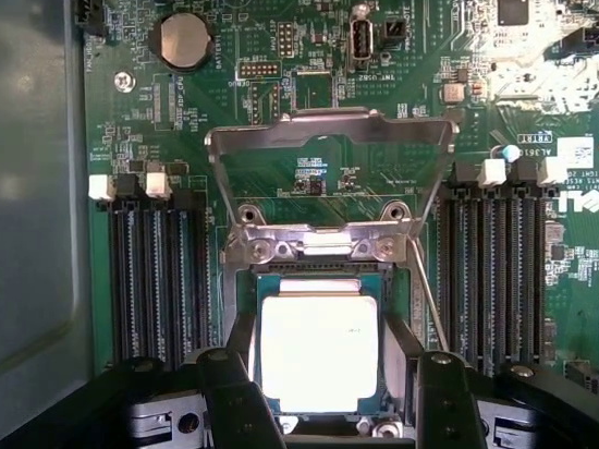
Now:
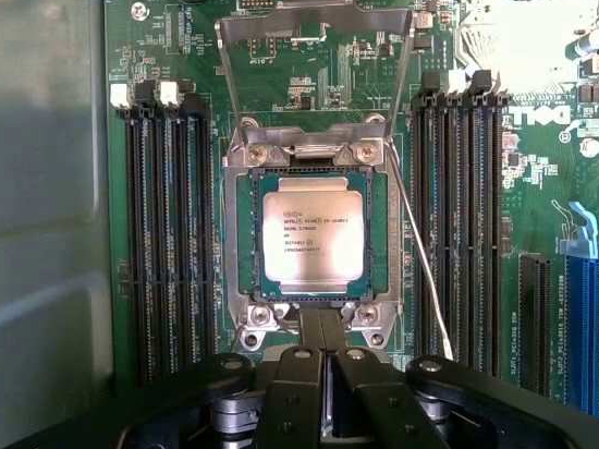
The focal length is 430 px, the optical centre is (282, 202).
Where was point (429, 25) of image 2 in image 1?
[459, 98]
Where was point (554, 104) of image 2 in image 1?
out of view
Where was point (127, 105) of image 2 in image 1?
[109, 197]
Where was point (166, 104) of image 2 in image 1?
[153, 196]
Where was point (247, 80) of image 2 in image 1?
[249, 160]
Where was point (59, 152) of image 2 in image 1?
[27, 262]
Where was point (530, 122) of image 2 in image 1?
[578, 209]
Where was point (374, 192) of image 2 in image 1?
[395, 290]
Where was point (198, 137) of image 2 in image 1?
[192, 228]
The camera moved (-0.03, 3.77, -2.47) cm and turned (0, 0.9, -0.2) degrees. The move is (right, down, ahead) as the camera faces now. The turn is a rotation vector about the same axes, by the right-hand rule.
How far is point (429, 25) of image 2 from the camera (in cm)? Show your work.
Same point in image 1: (459, 98)
Lens distortion: small
Without the rotation = (459, 98) rotated by (0, -0.9, 0.2) degrees = (452, 99)
Parallax in y = 99 - 25 = 74 px
Pixels from centre = 99 - 202 = -103 px
Depth = (focal length × move down - pixels from centre × move ahead) / parallax = (430 × 3.77 - (-103) × (-2.47)) / 74 = (1621.1 - 254.41) / 74 = 1366.69 / 74 = 18.5 cm
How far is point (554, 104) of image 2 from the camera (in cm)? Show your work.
Same point in image 1: out of view, so can't triangulate
Depth ≈ 18.3 cm
